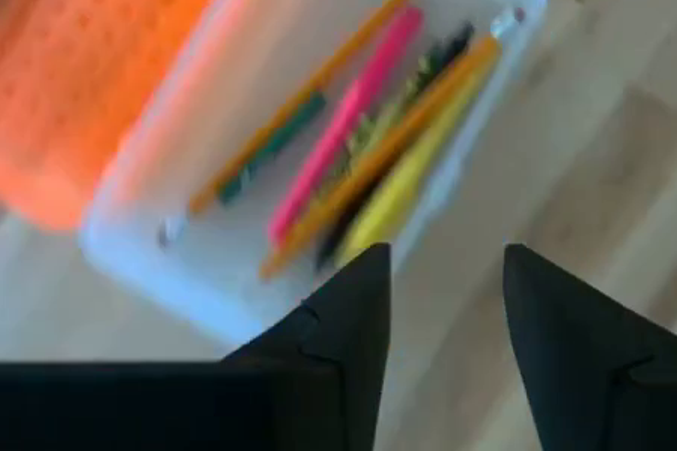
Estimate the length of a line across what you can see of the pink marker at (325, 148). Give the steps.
Real size: about 13.5 cm
Endpoints: (269, 233), (418, 9)
Size in the image = sqrt((418 - 269)^2 + (233 - 9)^2) = 269 px
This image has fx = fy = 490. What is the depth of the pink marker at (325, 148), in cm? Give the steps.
Depth = focal length * real size / size in the image = 490 * 13.5 / 269 = 24.6 cm
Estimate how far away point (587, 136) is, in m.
0.248
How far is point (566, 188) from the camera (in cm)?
24.7
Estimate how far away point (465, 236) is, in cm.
24.7
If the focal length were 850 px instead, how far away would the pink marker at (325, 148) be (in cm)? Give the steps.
Depth = focal length * real size / size in the image = 850 * 13.5 / 269 = 42.7 cm
